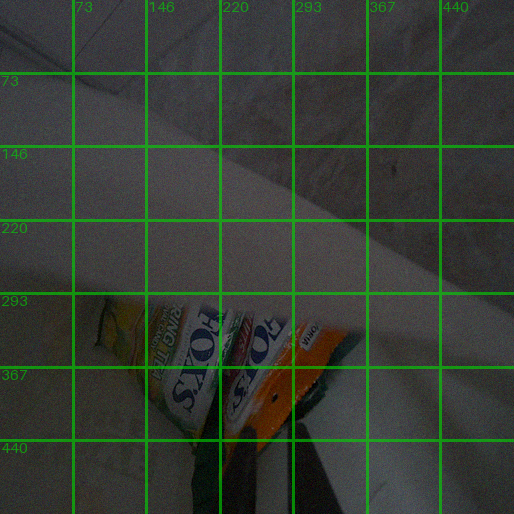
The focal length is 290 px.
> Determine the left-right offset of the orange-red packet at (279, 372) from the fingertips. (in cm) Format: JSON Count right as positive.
{"right_cm": 0.5}
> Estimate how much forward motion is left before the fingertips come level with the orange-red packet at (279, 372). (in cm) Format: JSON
{"answer_cm": 6.7}
